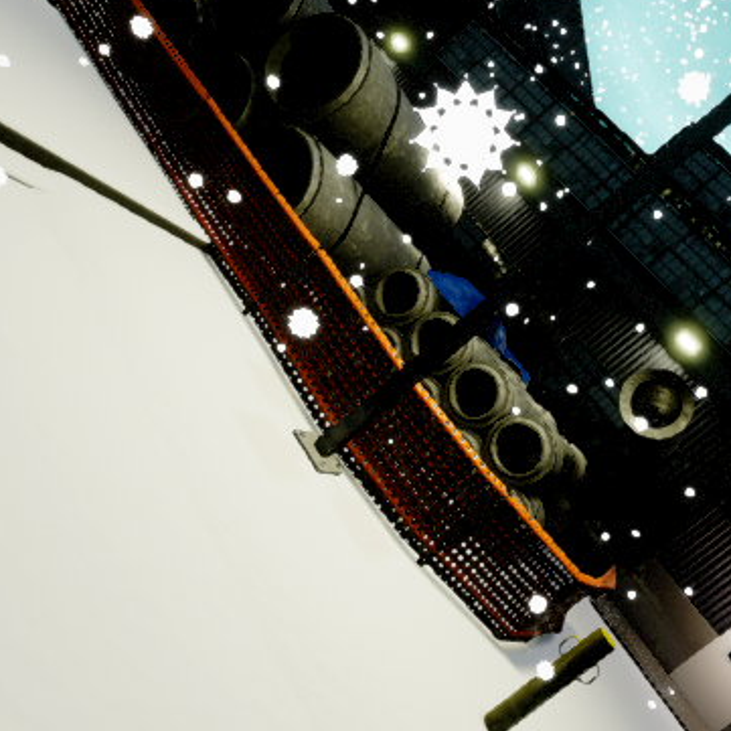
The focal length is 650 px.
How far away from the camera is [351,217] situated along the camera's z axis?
11221 mm

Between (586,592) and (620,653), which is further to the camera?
(620,653)

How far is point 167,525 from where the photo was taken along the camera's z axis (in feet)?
14.3

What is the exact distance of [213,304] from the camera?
24.6 feet

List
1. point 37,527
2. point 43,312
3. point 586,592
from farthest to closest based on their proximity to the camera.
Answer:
point 586,592
point 43,312
point 37,527

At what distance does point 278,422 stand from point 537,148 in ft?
42.6

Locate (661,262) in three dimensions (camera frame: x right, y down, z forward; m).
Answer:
(7.15, -2.51, 14.72)

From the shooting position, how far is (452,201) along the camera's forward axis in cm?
1453

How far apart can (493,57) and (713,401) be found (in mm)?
11164

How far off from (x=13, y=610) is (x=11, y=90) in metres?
5.48

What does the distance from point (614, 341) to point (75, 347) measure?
1261 cm

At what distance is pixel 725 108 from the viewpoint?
5.73 metres

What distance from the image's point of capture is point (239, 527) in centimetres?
486

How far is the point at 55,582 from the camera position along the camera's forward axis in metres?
3.38

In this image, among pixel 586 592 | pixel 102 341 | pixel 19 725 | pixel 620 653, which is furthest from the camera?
pixel 620 653

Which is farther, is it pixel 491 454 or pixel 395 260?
pixel 395 260

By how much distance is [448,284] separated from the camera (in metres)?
11.2

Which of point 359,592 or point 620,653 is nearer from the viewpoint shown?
point 359,592

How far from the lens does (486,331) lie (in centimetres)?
1211

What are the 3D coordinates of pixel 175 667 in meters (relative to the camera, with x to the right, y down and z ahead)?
(-0.96, 1.56, 3.59)

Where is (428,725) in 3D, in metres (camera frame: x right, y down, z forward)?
(0.50, 2.67, 4.90)

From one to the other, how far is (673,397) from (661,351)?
14.7ft

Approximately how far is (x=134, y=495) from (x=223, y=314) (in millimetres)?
3524
